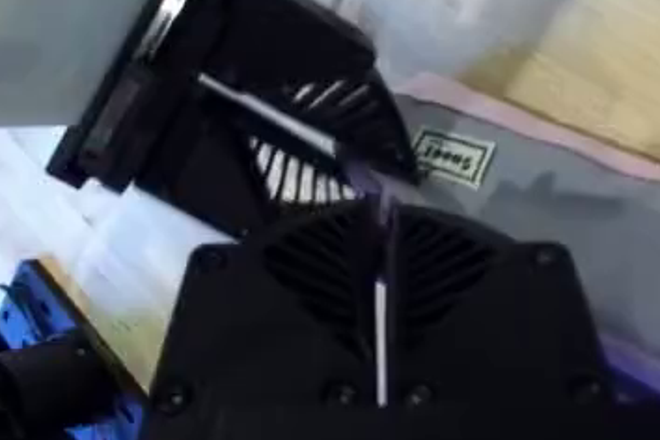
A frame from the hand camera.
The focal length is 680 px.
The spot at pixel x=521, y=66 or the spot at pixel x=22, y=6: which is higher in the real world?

The spot at pixel x=22, y=6

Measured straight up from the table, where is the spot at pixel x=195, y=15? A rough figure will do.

0.16 metres

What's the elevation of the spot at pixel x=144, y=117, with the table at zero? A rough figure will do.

0.16 metres

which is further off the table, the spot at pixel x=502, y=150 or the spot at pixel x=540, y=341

The spot at pixel x=540, y=341

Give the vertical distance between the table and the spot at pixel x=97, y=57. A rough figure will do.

0.18 metres

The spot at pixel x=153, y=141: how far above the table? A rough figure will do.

0.16 metres

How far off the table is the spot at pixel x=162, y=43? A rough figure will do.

0.16 metres

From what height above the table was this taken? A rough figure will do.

0.32 metres

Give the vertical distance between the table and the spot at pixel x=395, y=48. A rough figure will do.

0.00 metres

